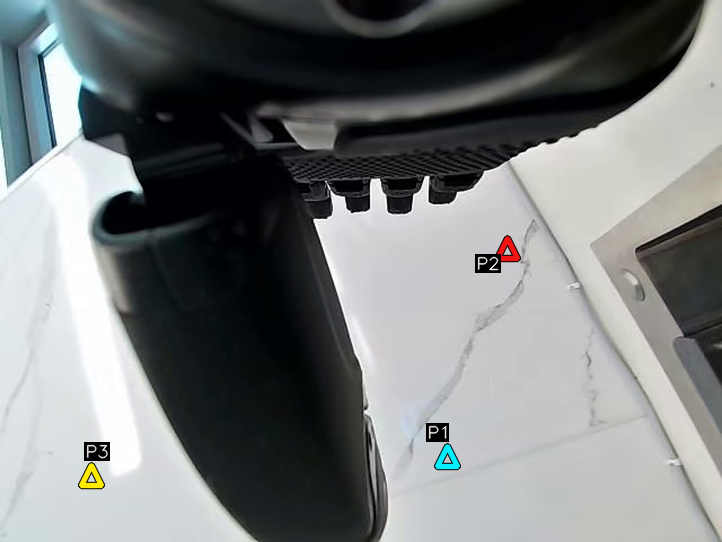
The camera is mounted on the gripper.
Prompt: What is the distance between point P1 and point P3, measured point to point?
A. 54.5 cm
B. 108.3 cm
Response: A.

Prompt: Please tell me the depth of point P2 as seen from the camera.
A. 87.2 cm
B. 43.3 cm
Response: B.

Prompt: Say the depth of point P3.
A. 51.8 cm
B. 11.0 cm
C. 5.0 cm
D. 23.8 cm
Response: A.

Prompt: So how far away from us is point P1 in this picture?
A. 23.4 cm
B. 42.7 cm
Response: B.

